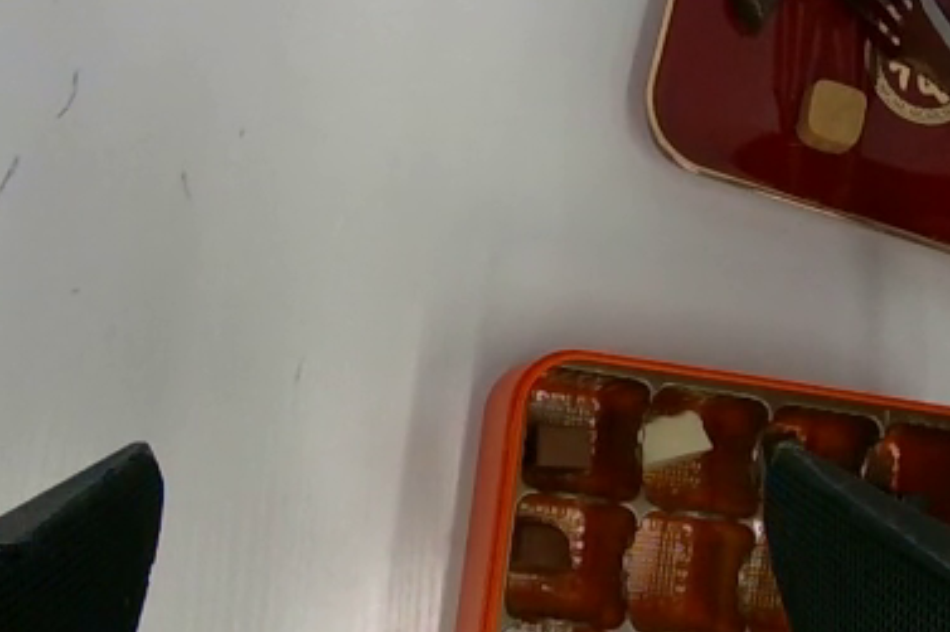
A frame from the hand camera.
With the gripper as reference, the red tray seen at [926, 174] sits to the right.
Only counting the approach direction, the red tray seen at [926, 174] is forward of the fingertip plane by 9 in.
